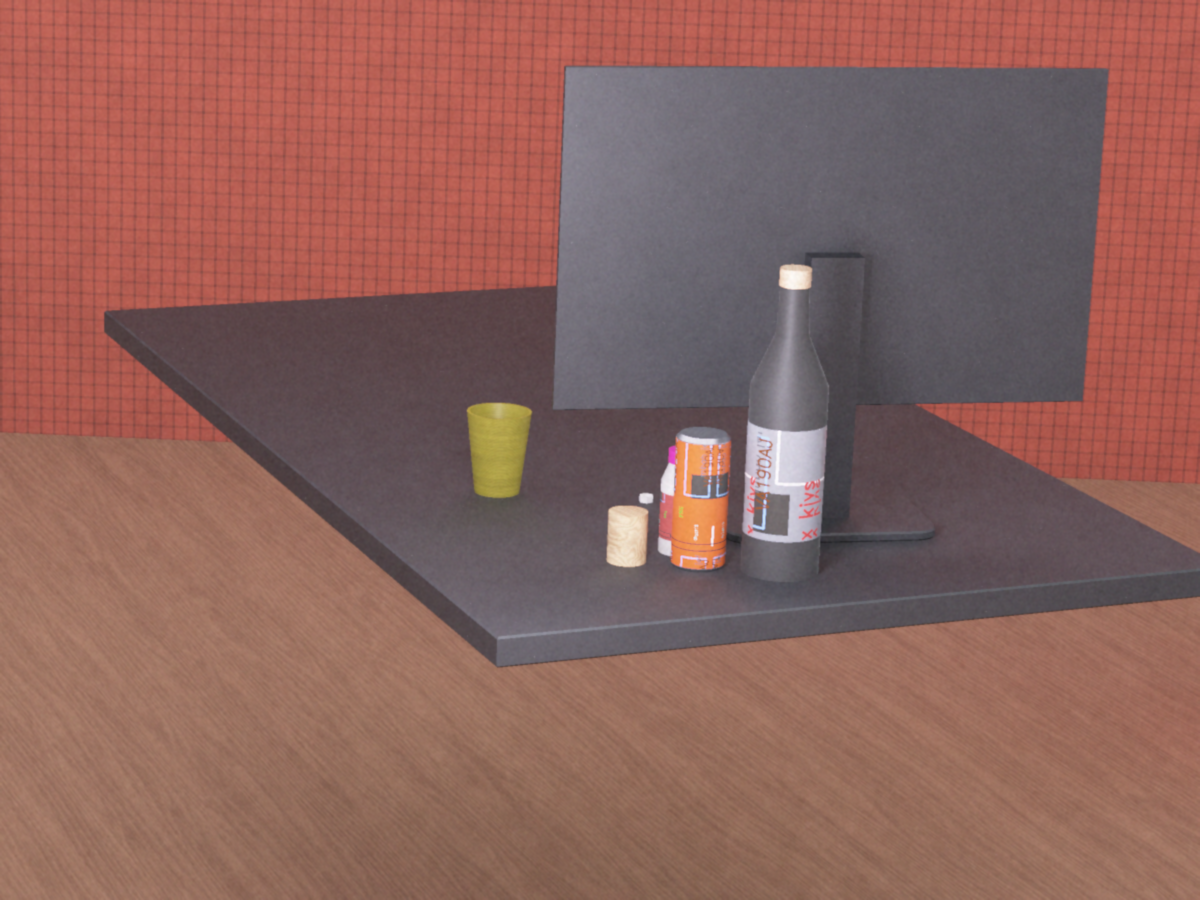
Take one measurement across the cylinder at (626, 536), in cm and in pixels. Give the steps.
Actual span ≈ 5.8 cm
Edge pixels: (626, 566), (628, 506)
Span in the image = √((628 − 626)² + (566 − 506)²) = 60 px
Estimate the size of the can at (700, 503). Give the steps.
Actual span ≈ 14.1 cm
Edge pixels: (697, 572), (704, 427)
Span in the image = √((704 − 697)² + (572 − 427)²) = 145 px
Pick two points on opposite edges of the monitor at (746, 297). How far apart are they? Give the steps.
Actual span ≈ 55.7 cm
Edge pixels: (556, 290), (1089, 310)
Span in the image = √((1089 − 556)² + (310 − 290)²) = 533 px
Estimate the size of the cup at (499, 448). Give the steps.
Actual span ≈ 10.3 cm
Edge pixels: (499, 403), (499, 497)
Span in the image = 497 − 403 = 94 px
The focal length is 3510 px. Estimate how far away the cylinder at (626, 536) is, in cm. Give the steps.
Distance = focal length × actual span ÷ span in the image = 3510 × 5.8 ÷ 60 = 339.3 cm
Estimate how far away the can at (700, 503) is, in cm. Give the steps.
Distance = focal length × actual span ÷ span in the image = 3510 × 14.1 ÷ 145 = 341.3 cm
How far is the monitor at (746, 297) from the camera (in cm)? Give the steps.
Distance = focal length × actual span ÷ span in the image = 3510 × 55.7 ÷ 533 = 366.8 cm
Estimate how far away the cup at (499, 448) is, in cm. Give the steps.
Distance = focal length × actual span ÷ span in the image = 3510 × 10.3 ÷ 94 = 384.6 cm
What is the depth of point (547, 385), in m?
4.08
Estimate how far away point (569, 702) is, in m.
5.15
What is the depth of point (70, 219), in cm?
634.1
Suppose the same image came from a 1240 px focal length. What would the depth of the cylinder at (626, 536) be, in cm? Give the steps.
Distance = focal length × actual span ÷ span in the image = 1240 × 5.8 ÷ 60 = 119.9 cm
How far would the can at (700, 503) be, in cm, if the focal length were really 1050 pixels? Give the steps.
Distance = focal length × actual span ÷ span in the image = 1050 × 14.1 ÷ 145 = 102.1 cm
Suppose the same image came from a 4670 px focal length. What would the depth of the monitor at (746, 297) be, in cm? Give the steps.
Distance = focal length × actual span ÷ span in the image = 4670 × 55.7 ÷ 533 = 488.0 cm
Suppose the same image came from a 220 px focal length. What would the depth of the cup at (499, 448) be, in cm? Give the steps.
Distance = focal length × actual span ÷ span in the image = 220 × 10.3 ÷ 94 = 24.1 cm
